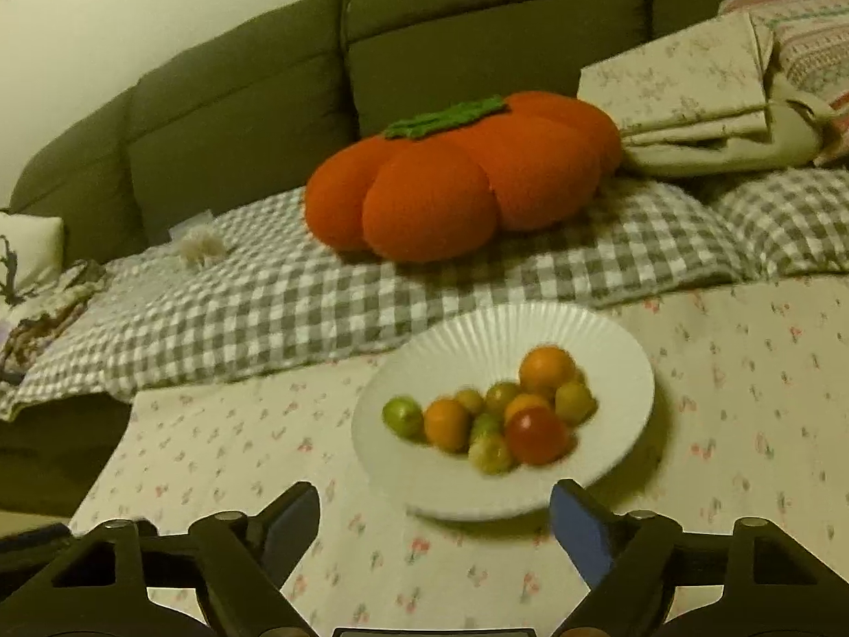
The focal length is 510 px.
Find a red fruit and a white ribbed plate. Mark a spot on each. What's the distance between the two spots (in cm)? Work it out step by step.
Red fruit: at (536, 436), depth ≈ 30.3 cm
White ribbed plate: at (478, 349), depth ≈ 41.9 cm
Gap across the image ≈ 6.2 cm
Depth gap = 41.9 − 30.3 = 11.6 cm
Straight-line distance = √(gap across the image² + depth gap²) = √(6.2² + 11.6²) = 13.2 cm
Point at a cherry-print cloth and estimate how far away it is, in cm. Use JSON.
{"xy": [799, 412], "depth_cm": 29.4}
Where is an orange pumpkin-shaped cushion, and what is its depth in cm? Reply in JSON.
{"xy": [429, 189], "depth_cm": 44.0}
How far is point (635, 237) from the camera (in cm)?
45.8
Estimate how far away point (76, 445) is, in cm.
68.3
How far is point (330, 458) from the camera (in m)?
0.398
